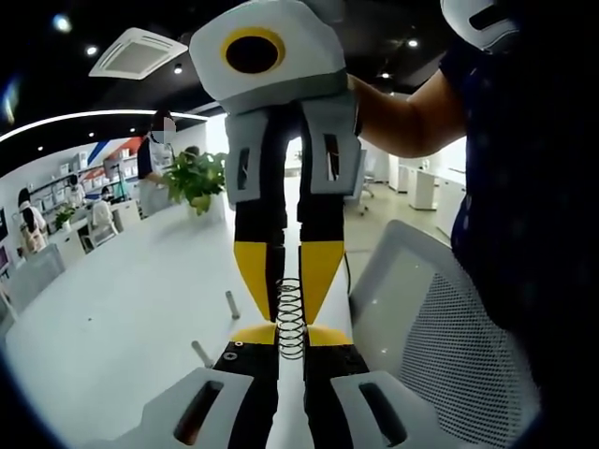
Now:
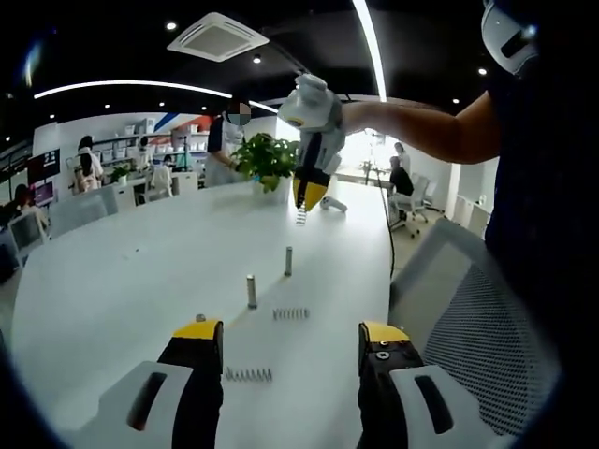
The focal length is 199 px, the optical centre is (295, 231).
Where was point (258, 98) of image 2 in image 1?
[183, 109]
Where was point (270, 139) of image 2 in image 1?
[195, 156]
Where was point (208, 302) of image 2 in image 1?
[170, 368]
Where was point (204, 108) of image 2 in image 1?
[132, 129]
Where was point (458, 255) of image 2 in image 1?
[418, 263]
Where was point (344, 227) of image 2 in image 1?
[287, 237]
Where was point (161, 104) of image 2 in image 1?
[90, 134]
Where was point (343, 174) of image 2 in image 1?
hidden
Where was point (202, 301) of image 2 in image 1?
[164, 368]
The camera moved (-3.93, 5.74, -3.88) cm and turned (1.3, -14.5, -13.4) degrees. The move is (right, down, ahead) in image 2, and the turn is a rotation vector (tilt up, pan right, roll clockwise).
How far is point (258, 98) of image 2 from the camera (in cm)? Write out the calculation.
Same point in image 1: (183, 109)
Lens distortion: too large to triangulate
Depth ≈ 471.6 cm
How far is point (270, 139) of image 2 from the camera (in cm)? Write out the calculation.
Same point in image 1: (195, 156)
Lens distortion: too large to triangulate
Depth ≈ 84.5 cm
